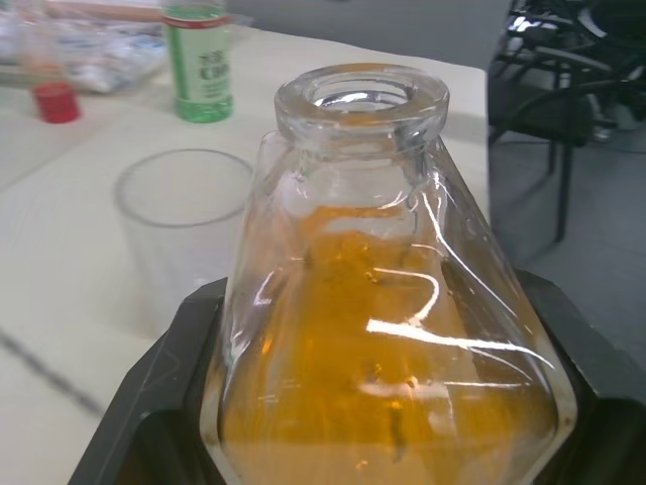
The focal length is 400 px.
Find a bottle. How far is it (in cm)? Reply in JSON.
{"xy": [196, 22], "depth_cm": 37.2}
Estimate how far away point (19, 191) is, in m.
0.323
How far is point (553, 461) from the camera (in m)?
0.059
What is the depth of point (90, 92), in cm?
45.4
